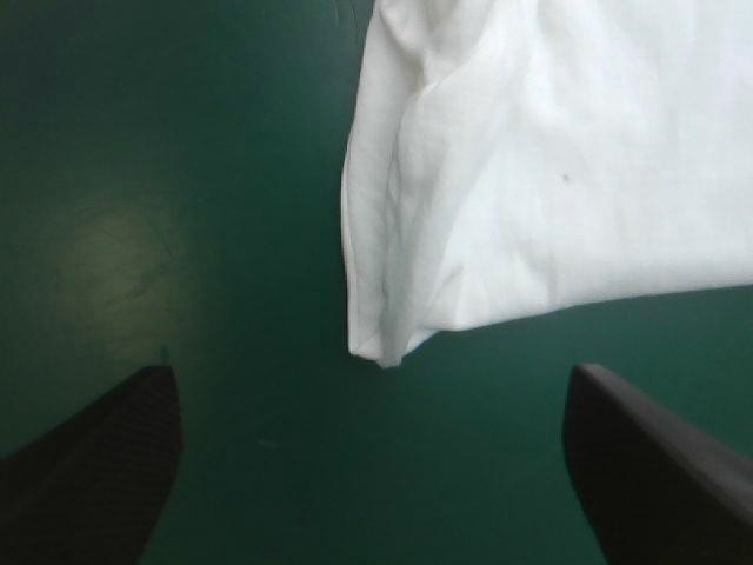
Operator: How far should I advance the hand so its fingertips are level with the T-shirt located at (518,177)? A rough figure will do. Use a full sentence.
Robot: Looking down the gripper's axis, the fingertips are behind the T-shirt located at (518,177) by 4 in.
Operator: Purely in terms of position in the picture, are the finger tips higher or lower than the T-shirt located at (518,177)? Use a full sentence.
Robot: In the picture, the finger tips appear lower than the T-shirt located at (518,177).
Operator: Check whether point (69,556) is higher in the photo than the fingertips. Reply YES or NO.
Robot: NO.
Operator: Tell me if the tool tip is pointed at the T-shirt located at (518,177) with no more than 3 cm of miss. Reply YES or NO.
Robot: NO
